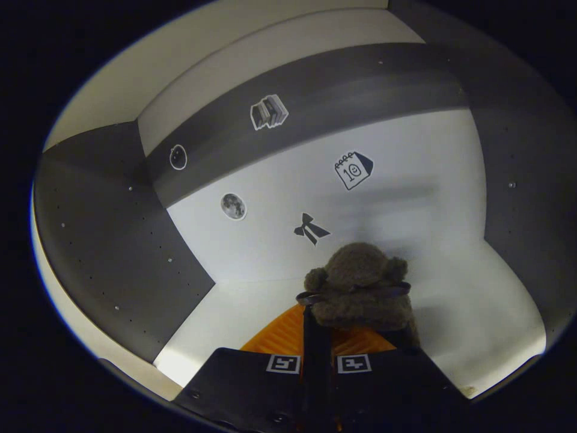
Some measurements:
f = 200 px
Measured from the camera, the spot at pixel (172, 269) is 290 millimetres away.
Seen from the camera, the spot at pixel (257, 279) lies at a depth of 315 millimetres.
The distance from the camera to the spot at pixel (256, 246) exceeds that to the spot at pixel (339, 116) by 103 millimetres.
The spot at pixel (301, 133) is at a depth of 200 millimetres.
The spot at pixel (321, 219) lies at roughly 235 millimetres from the camera.
